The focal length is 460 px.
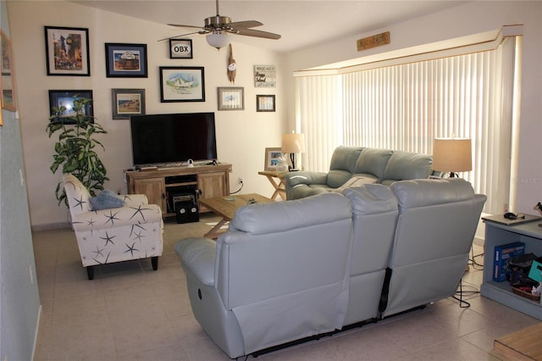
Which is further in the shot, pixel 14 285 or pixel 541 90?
pixel 541 90

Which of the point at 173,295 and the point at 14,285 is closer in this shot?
the point at 14,285

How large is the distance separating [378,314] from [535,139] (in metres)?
2.21

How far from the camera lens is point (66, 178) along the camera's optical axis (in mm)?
4266

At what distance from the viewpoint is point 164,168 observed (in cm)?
655

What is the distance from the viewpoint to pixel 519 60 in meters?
4.13

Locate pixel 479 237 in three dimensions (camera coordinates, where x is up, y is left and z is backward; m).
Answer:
(-0.62, -2.26, -5.00)

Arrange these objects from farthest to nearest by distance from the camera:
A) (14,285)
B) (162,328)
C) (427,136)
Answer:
(427,136) → (162,328) → (14,285)

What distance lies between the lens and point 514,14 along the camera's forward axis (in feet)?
13.3

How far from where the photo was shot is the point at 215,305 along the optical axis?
102 inches

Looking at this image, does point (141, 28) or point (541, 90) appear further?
point (141, 28)

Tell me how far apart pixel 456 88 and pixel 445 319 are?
9.46ft

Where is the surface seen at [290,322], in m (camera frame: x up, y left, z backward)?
(-0.82, -0.11, -2.66)

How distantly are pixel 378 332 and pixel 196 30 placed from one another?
209 inches

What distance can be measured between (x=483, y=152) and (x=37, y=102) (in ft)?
18.1

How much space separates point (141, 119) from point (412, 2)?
384cm

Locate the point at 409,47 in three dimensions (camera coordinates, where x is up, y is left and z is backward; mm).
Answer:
(1512, -1570, -5234)

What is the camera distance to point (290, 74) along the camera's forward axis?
7605mm

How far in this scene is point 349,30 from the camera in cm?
589

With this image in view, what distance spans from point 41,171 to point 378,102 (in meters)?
4.68

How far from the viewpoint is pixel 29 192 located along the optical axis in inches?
243

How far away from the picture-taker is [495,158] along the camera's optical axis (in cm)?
473

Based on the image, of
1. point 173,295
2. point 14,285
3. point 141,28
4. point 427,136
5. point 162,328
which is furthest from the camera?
point 141,28
